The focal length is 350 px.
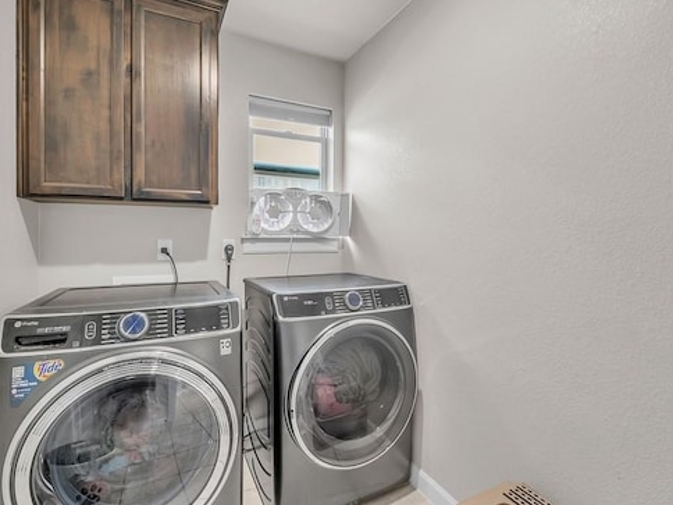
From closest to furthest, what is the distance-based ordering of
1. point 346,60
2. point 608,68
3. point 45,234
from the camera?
point 608,68 → point 45,234 → point 346,60

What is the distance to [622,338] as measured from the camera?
39.7 inches

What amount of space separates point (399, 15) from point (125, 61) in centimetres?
148

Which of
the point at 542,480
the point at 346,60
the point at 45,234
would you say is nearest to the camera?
the point at 542,480

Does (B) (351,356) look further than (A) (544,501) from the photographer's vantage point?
Yes

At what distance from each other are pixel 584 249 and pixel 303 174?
6.41 feet

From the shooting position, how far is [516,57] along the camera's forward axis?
4.33ft

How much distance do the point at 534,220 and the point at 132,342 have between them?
4.89 ft

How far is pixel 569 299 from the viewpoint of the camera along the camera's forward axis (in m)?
1.15

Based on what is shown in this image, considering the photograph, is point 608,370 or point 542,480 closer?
point 608,370

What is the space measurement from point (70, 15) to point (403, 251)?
192 cm

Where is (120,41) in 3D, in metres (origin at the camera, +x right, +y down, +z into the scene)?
(-1.01, -1.00, 1.70)

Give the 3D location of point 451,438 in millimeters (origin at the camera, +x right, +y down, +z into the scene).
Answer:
(551, 885, 1659)

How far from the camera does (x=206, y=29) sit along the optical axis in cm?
187

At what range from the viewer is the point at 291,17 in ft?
6.86

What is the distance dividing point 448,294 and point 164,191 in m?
1.50

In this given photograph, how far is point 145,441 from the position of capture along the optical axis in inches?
52.9

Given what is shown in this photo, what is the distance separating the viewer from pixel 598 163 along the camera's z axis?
1060 mm

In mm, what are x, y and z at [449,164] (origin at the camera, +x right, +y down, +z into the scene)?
(551, -423, 1654)

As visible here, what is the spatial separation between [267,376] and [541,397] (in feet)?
3.71

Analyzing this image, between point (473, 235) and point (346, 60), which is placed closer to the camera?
point (473, 235)

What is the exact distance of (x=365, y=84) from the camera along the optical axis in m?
2.37

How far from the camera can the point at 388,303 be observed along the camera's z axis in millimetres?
1763
